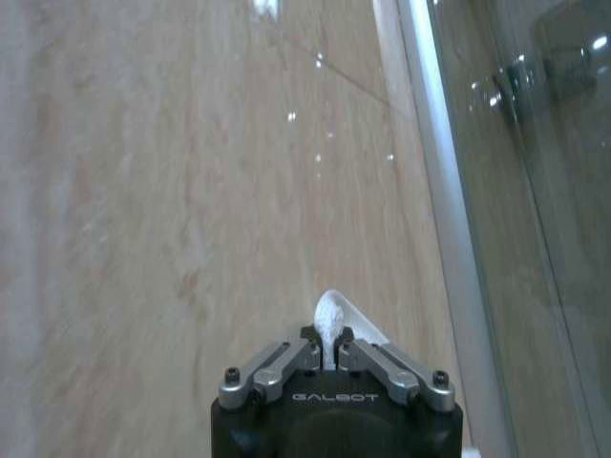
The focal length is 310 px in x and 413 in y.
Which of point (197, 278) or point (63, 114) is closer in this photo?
point (63, 114)

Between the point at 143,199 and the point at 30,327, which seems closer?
the point at 30,327

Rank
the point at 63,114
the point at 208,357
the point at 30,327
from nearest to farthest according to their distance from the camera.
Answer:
the point at 30,327 < the point at 63,114 < the point at 208,357

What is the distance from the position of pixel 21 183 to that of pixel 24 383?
0.186ft

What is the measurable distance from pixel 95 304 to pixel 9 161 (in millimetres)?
51

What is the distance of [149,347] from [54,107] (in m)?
0.09

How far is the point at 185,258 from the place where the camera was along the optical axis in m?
0.16

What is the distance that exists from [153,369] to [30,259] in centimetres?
5.8

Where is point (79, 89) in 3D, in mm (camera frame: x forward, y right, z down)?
(141, -106, -49)

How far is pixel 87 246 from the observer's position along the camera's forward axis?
0.13 meters

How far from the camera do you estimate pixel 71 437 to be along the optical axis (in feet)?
0.39

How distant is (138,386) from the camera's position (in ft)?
0.45

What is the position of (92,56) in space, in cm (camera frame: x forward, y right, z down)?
(14.7, -10.5, -6.2)

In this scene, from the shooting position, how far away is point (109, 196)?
14.1cm

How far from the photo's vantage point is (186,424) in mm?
147

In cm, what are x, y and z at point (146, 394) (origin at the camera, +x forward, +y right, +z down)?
(13.8, -7.4, 5.5)

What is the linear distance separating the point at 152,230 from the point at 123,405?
0.196ft

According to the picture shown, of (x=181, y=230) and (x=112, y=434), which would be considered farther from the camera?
(x=181, y=230)

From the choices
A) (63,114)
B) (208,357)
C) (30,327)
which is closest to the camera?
(30,327)

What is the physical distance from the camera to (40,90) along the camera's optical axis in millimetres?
131

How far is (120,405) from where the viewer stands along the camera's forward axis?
0.427ft

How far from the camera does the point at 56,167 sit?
0.13 metres

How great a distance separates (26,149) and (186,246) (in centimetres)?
7.0
